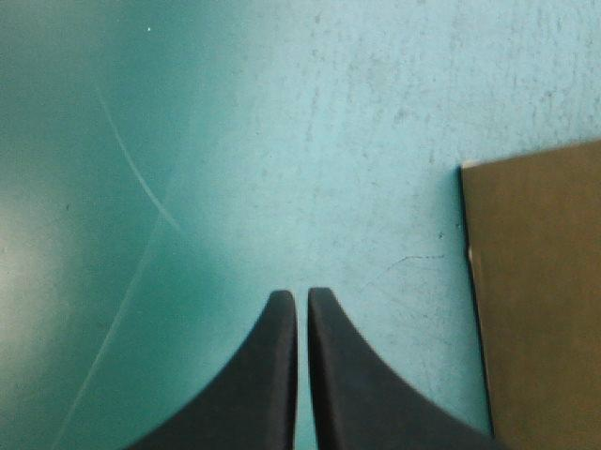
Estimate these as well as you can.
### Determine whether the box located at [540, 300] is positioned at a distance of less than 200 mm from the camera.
no

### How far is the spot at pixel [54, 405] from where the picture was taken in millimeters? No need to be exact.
230

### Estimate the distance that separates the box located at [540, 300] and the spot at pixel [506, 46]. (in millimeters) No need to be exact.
170

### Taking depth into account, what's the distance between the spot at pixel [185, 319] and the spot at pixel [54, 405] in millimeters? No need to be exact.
72

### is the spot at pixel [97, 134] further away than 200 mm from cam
yes

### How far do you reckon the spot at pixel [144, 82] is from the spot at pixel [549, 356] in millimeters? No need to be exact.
252

